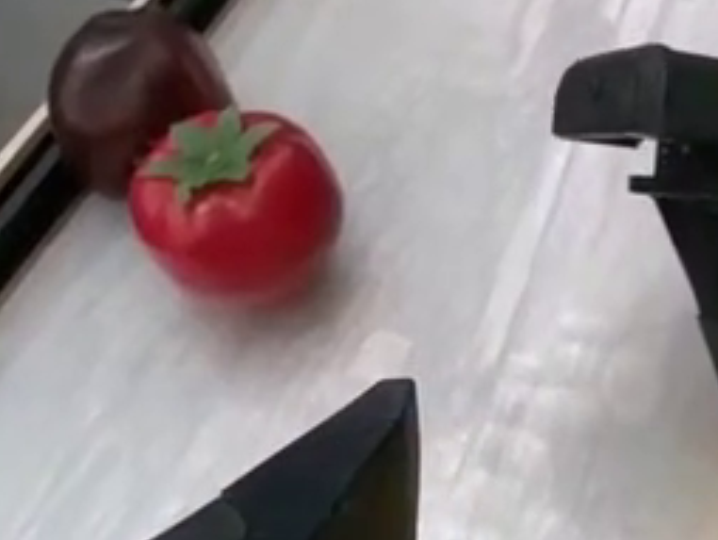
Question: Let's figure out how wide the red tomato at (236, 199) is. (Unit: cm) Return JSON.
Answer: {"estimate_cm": 6.8}

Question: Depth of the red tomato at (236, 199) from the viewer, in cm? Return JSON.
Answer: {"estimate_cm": 29.7}

